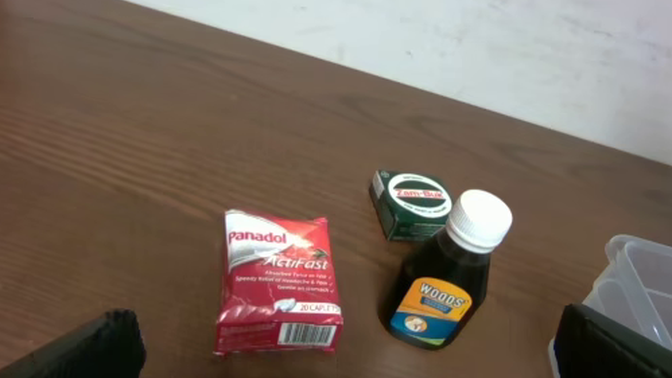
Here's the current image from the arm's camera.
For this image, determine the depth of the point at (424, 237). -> Roughly 35.8 centimetres from the viewpoint.
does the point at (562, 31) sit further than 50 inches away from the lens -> No.
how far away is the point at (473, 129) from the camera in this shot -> 55.6 centimetres, roughly.
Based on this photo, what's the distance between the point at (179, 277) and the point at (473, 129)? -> Approximately 41.0 centimetres.
